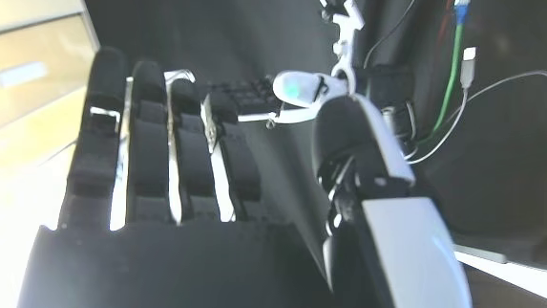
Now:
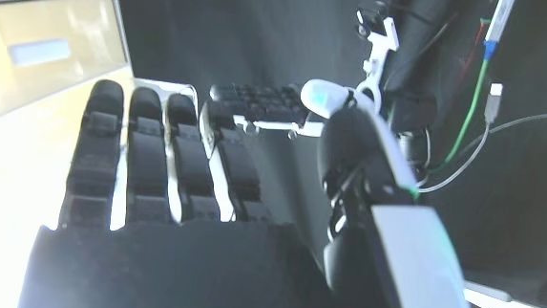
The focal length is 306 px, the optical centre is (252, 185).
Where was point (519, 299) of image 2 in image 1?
[515, 261]
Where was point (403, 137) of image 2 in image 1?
[385, 113]
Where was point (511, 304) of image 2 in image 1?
[507, 266]
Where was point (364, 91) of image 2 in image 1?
[338, 73]
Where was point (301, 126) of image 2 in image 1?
[277, 115]
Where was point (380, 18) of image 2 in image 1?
[340, 0]
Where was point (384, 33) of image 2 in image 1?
[346, 14]
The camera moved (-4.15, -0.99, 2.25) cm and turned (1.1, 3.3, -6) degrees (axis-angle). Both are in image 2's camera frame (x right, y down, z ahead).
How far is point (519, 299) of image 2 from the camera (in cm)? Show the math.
In image 1: (515, 261)
Lens distortion: too large to triangulate
Estimated depth ≈ 40.1 cm
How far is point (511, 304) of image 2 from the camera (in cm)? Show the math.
In image 1: (507, 266)
Lens distortion: too large to triangulate
Estimated depth ≈ 40.8 cm
